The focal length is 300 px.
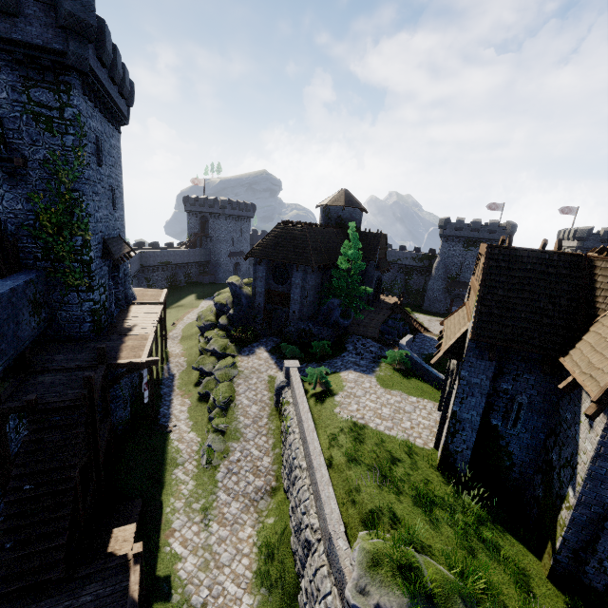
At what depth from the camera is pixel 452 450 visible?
12008 millimetres

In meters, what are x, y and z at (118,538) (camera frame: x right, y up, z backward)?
(-6.67, -8.41, -10.91)

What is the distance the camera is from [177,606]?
36.0ft

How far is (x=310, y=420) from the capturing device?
591 inches

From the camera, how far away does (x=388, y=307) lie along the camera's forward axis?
38875 mm

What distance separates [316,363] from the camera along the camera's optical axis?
2355 cm

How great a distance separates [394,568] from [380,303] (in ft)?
112

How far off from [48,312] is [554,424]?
77.6ft

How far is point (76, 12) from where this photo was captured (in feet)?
44.8

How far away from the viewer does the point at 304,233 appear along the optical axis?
90.2ft

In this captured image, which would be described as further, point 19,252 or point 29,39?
point 19,252

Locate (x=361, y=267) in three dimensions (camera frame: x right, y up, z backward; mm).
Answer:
(5199, 3309, -27500)

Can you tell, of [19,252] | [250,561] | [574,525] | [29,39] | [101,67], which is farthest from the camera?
[101,67]

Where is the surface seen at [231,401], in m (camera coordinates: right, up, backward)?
(-4.98, -6.68, -20.84)

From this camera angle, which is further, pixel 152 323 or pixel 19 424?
pixel 152 323

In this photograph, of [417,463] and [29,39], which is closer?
[417,463]

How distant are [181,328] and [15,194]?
22936 mm

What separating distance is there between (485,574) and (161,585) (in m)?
11.3

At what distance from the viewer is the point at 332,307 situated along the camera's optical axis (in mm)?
26812

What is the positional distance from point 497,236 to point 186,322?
2007 inches

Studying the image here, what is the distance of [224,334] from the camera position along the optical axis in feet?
92.5

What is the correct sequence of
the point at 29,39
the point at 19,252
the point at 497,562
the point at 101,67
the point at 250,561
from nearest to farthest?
1. the point at 497,562
2. the point at 250,561
3. the point at 29,39
4. the point at 19,252
5. the point at 101,67

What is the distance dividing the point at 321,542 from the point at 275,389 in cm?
1088
